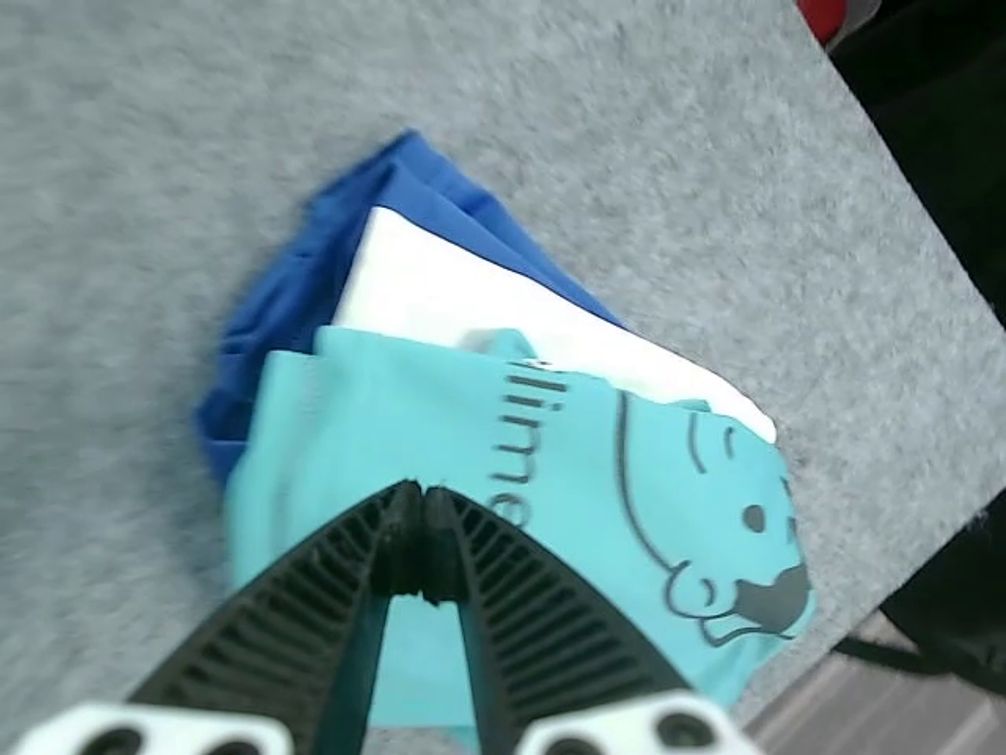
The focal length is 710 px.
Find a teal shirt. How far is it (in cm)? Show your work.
Location: (662, 499)
Edges: (252, 428), (802, 562)
Span in the image = √((802 − 252)² + (562 − 428)²) = 566 px
True span ≈ 18.3 cm
Distance from the camera = focal length × true span / span in the image = 710 × 18.3 / 566 = 23.0 cm
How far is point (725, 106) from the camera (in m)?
0.315
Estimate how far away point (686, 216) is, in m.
0.310
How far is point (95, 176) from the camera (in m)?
0.270
